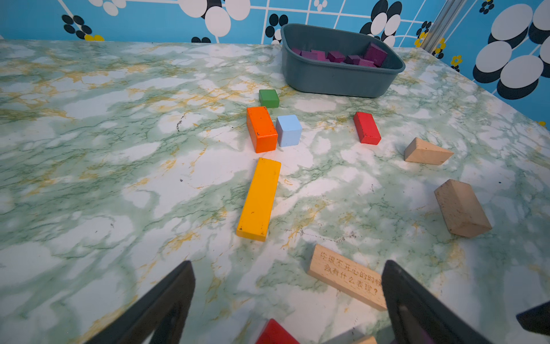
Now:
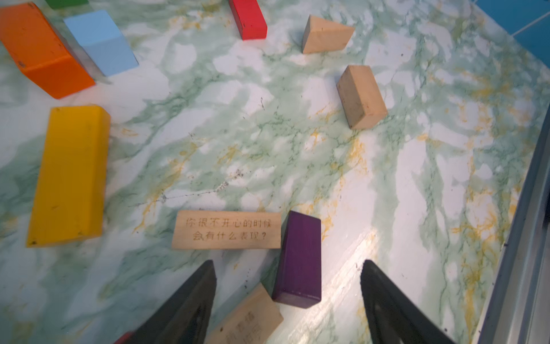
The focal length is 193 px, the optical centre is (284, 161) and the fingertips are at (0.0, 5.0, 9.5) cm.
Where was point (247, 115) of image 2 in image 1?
[361, 194]
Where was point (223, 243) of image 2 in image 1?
[344, 283]
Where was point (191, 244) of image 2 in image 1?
[322, 272]
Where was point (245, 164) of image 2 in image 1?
[357, 229]
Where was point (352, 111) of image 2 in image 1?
[452, 217]
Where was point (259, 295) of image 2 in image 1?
[370, 342]
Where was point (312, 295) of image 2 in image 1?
out of view
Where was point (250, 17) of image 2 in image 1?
[370, 130]
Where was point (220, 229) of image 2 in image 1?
[343, 270]
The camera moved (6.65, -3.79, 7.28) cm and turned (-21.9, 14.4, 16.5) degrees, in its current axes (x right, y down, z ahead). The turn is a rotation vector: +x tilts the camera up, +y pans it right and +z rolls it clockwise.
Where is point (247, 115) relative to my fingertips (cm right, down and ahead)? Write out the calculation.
In image 1: (361, 194)
Lens distortion: small
Corrected for the turn = (361, 194) rotated by (21.9, -14.4, -16.5) degrees = (306, 104)
Parallax in x = 306 − 247 = 59 px
Pixels from centre = 306 − 284 = 22 px
Depth = (focal length × move right − pixels from centre × move ahead) ÷ parallax = (193 × 6.65 − 22 × 7.28) ÷ 59 = (1283.45 − 160.16) ÷ 59 = 1123.29 ÷ 59 = 19.0 cm
Right of the camera ≈ -3.7 cm
Down from the camera ≈ -4.2 cm
From the fingertips = (right, down, depth) − fingertips = (-3.7, -4.2, 19.0) − (0.0, 5.0, 9.5) = (-3.7, -9.2, 9.5) cm
If I closed now, would that point be between the fingertips? no
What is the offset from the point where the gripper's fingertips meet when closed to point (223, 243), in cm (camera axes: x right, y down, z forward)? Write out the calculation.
In image 1: (344, 283)
Lens distortion: small
Corrected for the turn = (344, 283) rotated by (21.9, -14.4, -16.5) degrees = (306, 182)
Parallax in x = 306 − 223 = 83 px
Pixels from centre = 306 − 284 = 22 px
Depth = (focal length × move right − pixels from centre × move ahead) ÷ parallax = (193 × 6.65 − 22 × 7.28) ÷ 83 = (1283.45 − 160.16) ÷ 83 = 1123.29 ÷ 83 = 13.5 cm
Right of the camera ≈ -4.2 cm
Down from the camera ≈ 5.4 cm
From the fingertips = (right, down, depth) − fingertips = (-4.2, 5.4, 13.5) − (0.0, 5.0, 9.5) = (-4.2, 0.4, 4.0) cm
If I closed now, would that point be between the fingertips? no
